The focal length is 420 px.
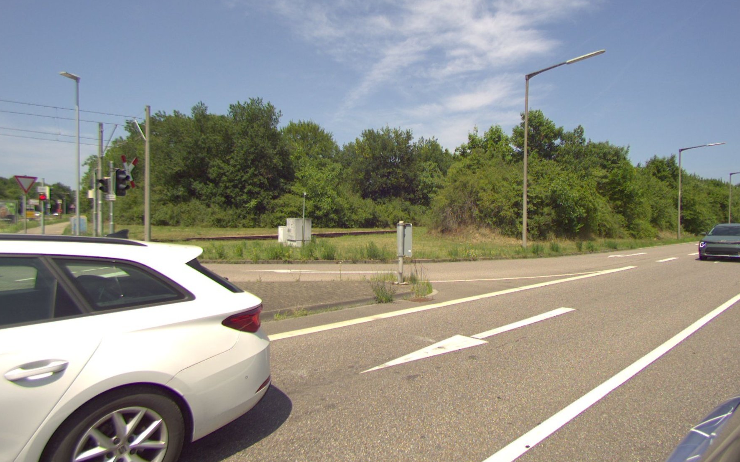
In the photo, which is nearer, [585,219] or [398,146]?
[585,219]

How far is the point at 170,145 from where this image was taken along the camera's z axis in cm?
4219

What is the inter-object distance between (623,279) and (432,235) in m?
18.4

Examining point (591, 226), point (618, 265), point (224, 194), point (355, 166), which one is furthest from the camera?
point (355, 166)

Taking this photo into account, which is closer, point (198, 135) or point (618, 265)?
point (618, 265)

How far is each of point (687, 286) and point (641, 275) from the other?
2.41m

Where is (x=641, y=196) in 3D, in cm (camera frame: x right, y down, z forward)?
(2323, -281, 3549)

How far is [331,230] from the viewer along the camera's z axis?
137 feet

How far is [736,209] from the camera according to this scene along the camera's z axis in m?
64.8

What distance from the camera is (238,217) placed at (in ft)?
136

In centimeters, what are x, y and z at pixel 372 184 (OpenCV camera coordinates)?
(39, -606, 5612)

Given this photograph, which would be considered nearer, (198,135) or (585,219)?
(585,219)

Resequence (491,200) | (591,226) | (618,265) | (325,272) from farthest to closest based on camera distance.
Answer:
(591,226)
(491,200)
(618,265)
(325,272)

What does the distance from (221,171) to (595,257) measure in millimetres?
34703

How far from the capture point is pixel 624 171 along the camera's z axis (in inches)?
1389

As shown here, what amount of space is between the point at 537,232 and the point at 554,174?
4871mm

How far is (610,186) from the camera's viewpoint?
119ft

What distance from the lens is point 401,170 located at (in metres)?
55.5

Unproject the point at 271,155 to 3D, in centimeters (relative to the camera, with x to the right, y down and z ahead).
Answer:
(-1002, -742, 4235)

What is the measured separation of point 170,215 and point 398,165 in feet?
95.3

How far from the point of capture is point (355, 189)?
56.9 meters

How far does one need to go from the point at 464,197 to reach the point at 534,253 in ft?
30.0

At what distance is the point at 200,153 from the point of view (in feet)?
139
